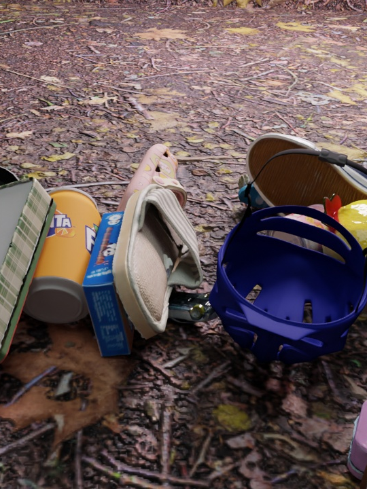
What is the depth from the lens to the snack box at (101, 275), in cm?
65.9
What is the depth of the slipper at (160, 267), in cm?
66.8
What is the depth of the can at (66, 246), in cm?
67.7
